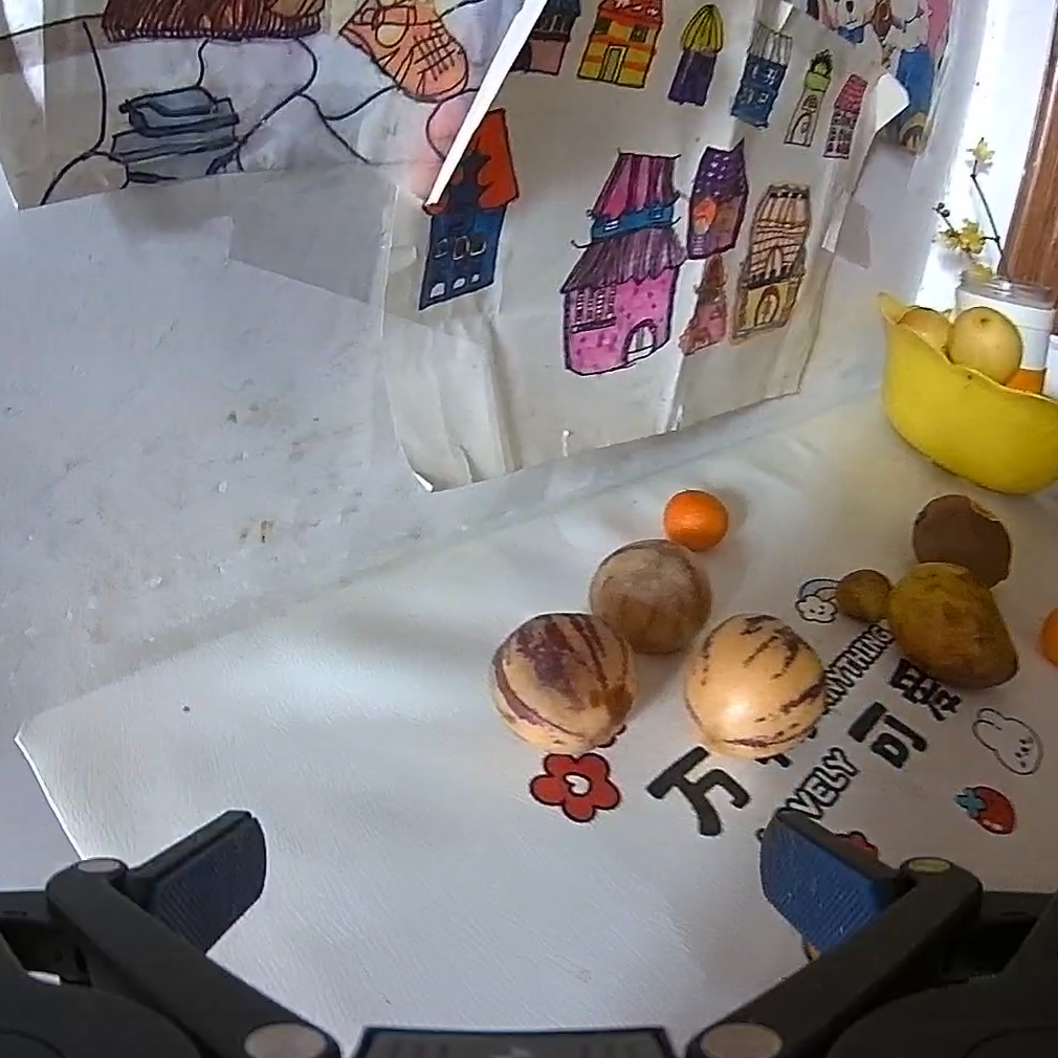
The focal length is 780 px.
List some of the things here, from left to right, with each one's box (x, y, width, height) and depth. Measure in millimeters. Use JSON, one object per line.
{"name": "brown round fruit", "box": [490, 613, 147, 141], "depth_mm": 248}
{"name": "brown round fruit", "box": [589, 539, 123, 116], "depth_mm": 307}
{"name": "small orange fruit", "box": [663, 489, 66, 63], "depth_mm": 383}
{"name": "brown round fruit", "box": [684, 615, 141, 144], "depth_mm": 258}
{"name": "brown round fruit", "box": [835, 569, 56, 55], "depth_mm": 357}
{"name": "yellow apple", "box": [899, 306, 51, 44], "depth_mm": 510}
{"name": "small brown kiwi", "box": [912, 494, 100, 94], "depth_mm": 384}
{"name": "yellow apple", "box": [947, 307, 76, 76], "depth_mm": 426}
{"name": "white jar", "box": [956, 271, 99, 101], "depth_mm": 437}

